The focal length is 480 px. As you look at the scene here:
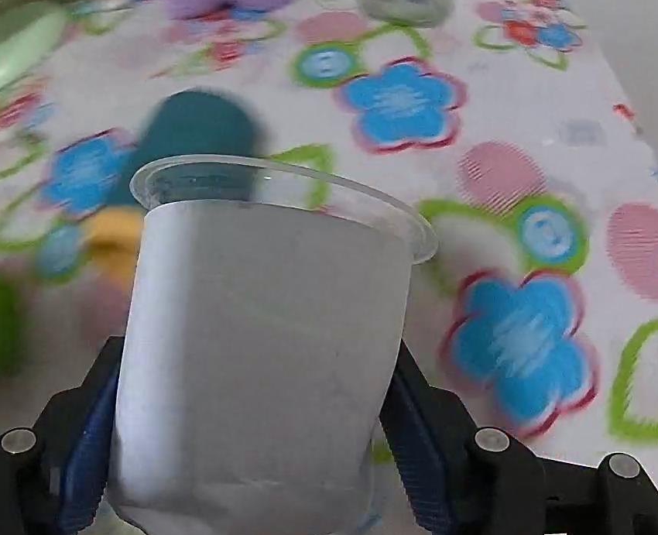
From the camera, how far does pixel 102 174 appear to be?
0.938 ft

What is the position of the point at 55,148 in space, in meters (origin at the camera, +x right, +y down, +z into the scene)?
(-0.203, -0.088, 0.306)

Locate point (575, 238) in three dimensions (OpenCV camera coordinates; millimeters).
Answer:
(136, -13, 237)

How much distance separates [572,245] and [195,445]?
0.737 ft

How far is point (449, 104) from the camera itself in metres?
0.293

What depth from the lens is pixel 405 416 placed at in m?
0.093

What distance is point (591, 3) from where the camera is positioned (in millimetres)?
433

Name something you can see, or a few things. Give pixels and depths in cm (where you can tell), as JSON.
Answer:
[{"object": "flowered desk", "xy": [529, 176], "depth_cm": 25.9}, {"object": "clear plastic cup", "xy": [258, 378]}]

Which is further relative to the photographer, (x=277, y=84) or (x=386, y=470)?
(x=277, y=84)

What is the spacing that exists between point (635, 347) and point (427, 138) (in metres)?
0.171

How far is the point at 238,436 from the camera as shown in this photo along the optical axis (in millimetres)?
78

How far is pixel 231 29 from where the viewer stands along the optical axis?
1.180 feet

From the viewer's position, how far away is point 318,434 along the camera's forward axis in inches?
3.20

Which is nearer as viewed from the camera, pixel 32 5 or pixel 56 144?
pixel 56 144

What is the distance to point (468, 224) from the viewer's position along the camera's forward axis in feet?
0.809

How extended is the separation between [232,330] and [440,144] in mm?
229

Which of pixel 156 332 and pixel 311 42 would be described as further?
pixel 311 42

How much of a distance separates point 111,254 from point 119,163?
0.092m
